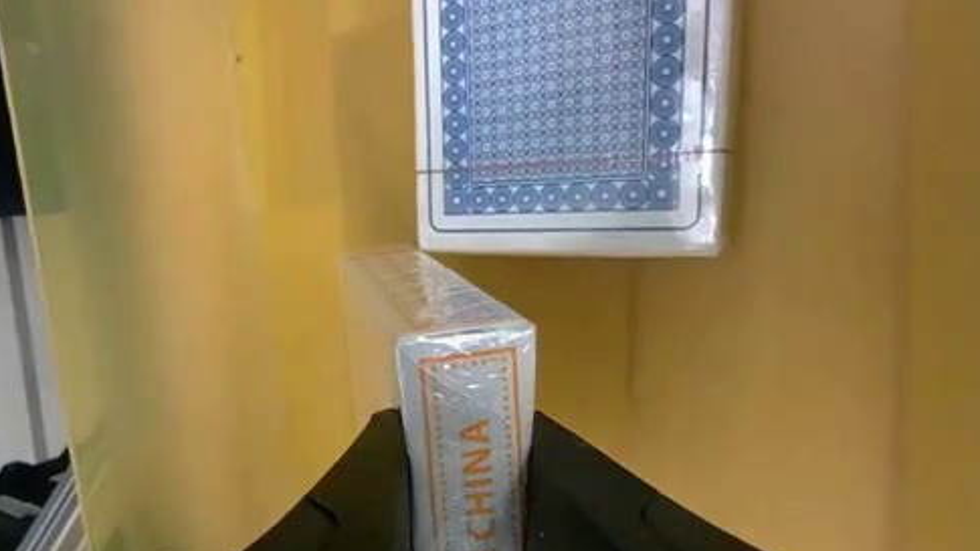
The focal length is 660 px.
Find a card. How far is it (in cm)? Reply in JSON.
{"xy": [572, 65], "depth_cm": 11.6}
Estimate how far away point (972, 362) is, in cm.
10.8
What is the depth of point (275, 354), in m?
0.187
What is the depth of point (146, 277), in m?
0.176
